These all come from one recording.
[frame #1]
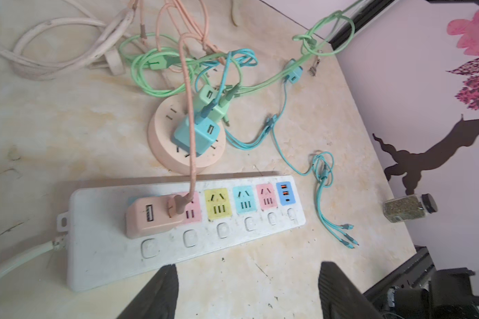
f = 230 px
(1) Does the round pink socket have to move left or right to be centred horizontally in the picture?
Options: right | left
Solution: right
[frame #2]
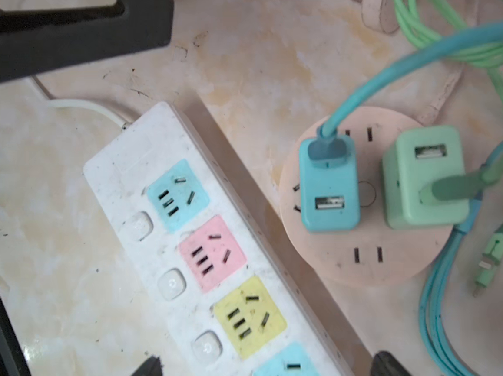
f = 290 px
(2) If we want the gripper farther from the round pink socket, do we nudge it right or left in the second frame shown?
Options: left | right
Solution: left
